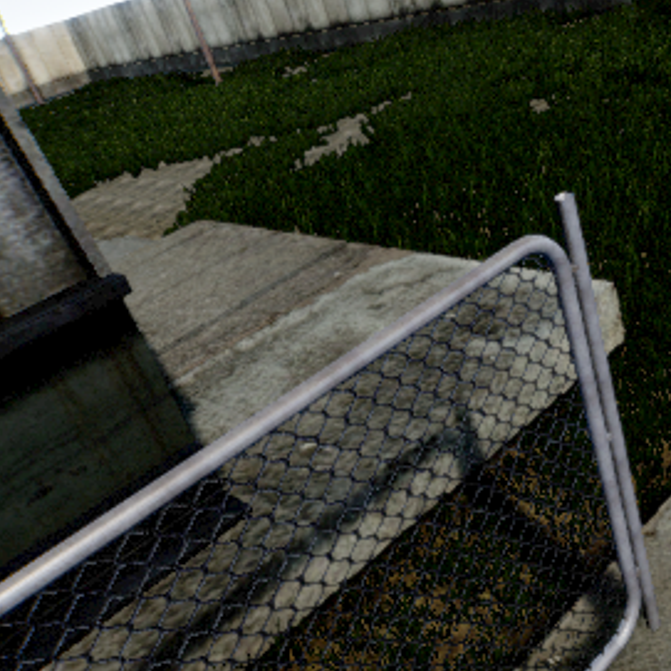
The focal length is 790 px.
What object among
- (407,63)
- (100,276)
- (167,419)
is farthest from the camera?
(407,63)

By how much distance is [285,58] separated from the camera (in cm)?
3087

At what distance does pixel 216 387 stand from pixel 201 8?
111 ft

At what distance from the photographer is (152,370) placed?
4675 mm

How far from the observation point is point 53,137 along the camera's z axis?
96.1ft

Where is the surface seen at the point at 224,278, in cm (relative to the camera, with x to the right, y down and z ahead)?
(-111, -61, 869)

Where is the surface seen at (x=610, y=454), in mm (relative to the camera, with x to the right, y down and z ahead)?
(1130, 484, 3102)

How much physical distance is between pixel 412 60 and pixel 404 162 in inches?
361

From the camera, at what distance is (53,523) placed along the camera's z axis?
14.8ft

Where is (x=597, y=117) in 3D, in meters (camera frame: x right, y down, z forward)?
(3.83, -3.17, 11.02)

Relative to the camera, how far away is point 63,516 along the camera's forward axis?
455cm

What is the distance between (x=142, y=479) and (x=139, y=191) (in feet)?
45.7

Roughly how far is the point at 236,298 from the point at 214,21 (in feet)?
103

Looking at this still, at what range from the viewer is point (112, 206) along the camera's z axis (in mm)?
17225

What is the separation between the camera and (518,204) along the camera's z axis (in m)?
9.23

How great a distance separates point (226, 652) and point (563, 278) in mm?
2789

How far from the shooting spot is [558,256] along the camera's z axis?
8.85ft

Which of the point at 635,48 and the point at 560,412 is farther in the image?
the point at 635,48

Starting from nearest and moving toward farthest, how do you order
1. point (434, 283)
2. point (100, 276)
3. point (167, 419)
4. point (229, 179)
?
point (100, 276) < point (167, 419) < point (434, 283) < point (229, 179)

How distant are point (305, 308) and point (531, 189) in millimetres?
3473

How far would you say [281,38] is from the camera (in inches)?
1284

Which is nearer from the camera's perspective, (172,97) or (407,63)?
(407,63)

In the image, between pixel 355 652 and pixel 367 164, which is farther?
pixel 367 164
